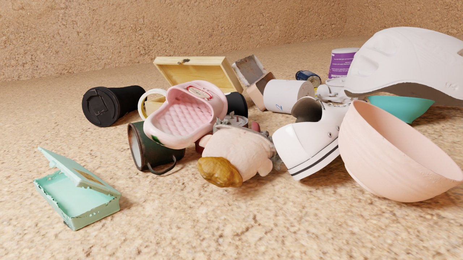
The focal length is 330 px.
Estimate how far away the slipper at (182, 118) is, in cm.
56.7
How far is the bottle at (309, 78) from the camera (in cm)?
109.8
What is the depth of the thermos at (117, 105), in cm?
95.3
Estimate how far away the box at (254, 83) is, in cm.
94.3
